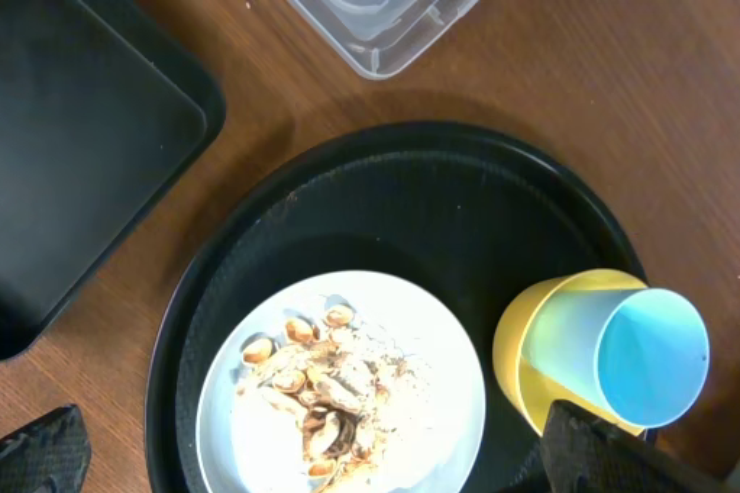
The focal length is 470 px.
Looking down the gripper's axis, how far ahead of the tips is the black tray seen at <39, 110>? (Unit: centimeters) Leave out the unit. 19.9
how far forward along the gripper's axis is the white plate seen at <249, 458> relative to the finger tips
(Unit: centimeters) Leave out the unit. 14.1
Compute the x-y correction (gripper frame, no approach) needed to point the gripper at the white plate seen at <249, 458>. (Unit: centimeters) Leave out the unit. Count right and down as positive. (-4.4, 17.0)
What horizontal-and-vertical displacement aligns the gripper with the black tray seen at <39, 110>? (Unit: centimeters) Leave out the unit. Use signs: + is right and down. (-15.6, -3.3)
